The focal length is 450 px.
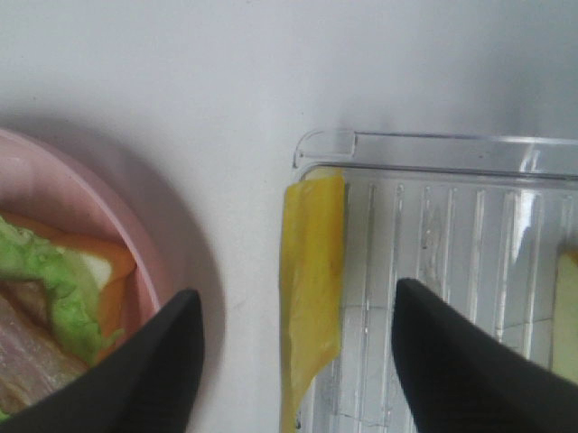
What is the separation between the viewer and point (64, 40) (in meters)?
0.213

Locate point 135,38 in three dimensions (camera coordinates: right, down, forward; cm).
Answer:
(-7.0, -7.4, 20.8)

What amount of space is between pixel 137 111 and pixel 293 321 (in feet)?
0.417

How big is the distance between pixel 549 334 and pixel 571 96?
3.86 inches

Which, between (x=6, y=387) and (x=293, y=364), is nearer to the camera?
(x=293, y=364)

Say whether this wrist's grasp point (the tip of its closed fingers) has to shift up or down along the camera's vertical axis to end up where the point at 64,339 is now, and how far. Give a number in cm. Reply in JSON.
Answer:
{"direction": "down", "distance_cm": 2.8}

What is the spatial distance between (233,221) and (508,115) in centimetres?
12.6

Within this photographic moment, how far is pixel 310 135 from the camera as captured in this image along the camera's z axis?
0.199m

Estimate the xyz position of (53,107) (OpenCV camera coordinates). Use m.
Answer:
(-0.113, -0.044, 0.218)

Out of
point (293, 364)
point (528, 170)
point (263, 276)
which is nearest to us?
point (293, 364)

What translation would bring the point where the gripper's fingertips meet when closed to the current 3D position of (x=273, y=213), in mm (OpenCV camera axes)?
(-7, -25, 85)

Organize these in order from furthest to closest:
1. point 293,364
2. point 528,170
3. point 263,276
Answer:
point 263,276 → point 528,170 → point 293,364

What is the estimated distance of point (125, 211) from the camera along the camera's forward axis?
19.5 centimetres

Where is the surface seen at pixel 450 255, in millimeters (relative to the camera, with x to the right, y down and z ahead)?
(69, 24, 195)

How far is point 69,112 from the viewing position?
0.713 ft

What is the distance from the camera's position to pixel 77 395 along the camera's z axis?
72 mm

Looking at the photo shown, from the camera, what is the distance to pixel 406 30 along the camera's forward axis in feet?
0.621

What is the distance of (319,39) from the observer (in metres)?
0.195

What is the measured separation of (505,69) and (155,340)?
16.9 centimetres

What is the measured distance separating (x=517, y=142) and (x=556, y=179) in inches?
0.86

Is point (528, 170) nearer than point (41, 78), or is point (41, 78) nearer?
point (528, 170)

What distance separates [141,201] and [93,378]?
0.146 m

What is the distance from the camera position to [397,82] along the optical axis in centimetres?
19.2

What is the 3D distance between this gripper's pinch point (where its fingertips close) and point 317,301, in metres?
0.046

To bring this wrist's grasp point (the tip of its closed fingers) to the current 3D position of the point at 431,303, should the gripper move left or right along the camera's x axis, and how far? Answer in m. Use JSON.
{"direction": "right", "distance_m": 0.032}

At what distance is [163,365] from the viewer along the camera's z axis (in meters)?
0.089

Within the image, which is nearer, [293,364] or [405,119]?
[293,364]
